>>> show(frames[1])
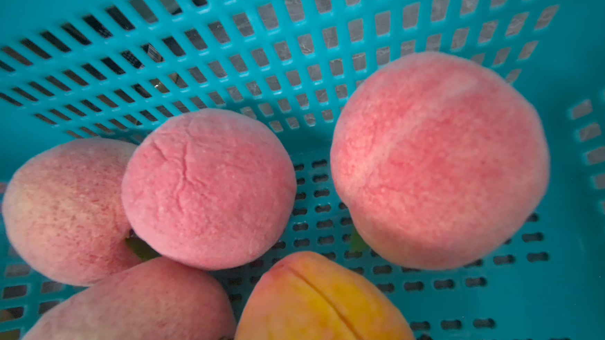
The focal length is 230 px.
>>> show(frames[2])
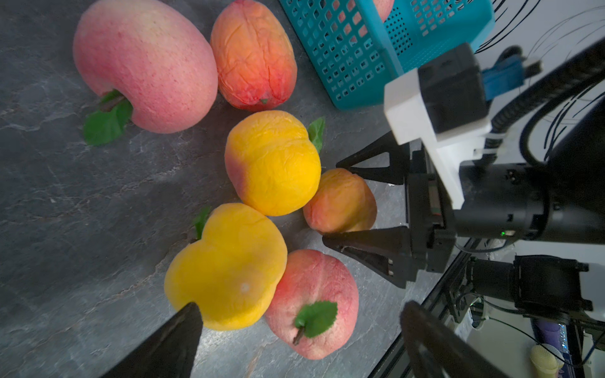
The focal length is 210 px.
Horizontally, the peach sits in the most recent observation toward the left.
